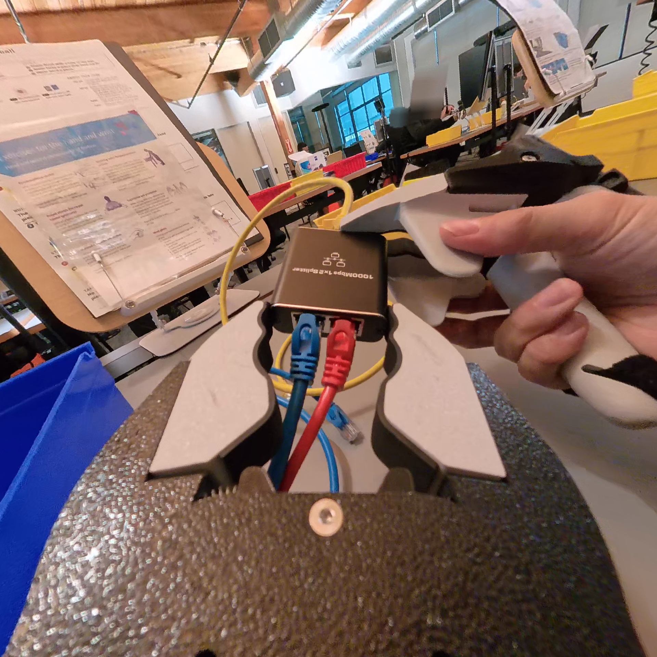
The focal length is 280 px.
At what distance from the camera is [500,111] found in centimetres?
295.7

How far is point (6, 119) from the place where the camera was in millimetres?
387

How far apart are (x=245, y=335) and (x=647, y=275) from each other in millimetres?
160

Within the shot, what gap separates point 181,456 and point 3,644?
124 millimetres

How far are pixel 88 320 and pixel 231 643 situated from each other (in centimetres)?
46.3

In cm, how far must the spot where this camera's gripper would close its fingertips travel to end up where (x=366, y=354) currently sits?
16.6

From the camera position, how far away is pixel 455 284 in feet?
0.543

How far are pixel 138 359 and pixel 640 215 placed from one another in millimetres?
608

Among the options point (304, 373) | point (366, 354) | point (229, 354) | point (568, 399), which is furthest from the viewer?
point (366, 354)

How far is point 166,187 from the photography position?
1.488 ft

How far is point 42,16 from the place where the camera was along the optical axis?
335.6cm

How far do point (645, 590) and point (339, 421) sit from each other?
163 millimetres

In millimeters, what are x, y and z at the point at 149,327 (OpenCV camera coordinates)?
(-1194, -3, 1841)

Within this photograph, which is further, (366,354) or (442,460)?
(366,354)

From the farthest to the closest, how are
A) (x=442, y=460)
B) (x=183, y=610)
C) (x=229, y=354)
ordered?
(x=229, y=354) → (x=442, y=460) → (x=183, y=610)

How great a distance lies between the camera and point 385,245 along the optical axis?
0.469 feet

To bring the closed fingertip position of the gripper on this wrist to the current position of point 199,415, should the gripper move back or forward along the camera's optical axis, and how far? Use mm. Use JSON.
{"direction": "back", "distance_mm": 71}

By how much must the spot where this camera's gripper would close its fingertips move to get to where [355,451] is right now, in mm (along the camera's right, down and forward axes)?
(21, 103, 64)

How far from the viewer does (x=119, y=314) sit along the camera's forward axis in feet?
1.282

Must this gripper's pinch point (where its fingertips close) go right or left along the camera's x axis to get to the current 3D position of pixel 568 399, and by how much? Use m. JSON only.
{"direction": "right", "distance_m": 0.164}

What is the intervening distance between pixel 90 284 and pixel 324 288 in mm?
418

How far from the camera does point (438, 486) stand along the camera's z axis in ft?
0.207

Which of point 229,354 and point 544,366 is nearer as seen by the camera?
point 229,354

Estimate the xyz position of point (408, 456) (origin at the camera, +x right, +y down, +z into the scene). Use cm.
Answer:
(1.9, 3.1, 6.7)

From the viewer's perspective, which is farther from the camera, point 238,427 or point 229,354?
point 229,354

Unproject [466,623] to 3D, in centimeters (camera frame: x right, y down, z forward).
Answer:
(1.9, 4.1, 3.8)

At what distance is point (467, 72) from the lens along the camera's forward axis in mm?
4462
